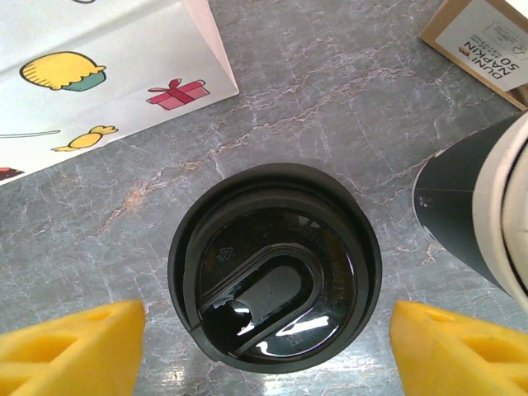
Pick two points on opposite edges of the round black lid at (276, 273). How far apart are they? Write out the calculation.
Physical size ~ 8.6 cm
Endpoints: (223, 180), (325, 359)
Size in the image = sqrt((325 - 223)**2 + (359 - 180)**2) = 206 px
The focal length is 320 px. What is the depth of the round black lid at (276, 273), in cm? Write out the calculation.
Depth = focal length * physical size / size in the image = 320 * 8.6 / 206 = 13.4 cm
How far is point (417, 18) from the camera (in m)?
0.194
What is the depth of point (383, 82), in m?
0.197
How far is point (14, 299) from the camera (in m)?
0.227
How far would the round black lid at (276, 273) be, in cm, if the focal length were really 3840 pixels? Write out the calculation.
Depth = focal length * physical size / size in the image = 3840 * 8.6 / 206 = 160.3 cm
